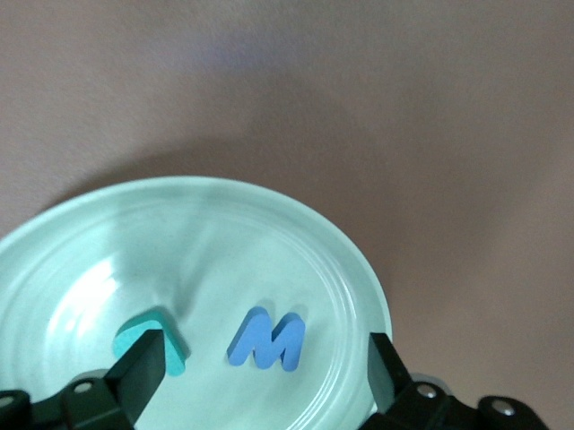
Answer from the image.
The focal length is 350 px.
Measured left/right from the fingertips, the light blue plate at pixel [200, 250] sits 31 mm to the left.
Measured left/right from the fingertips, the blue letter at pixel [282, 342] sits 6 mm to the right.
Looking down the gripper's axis, the fingertips are behind the blue letter at pixel [282, 342] by 16 mm.
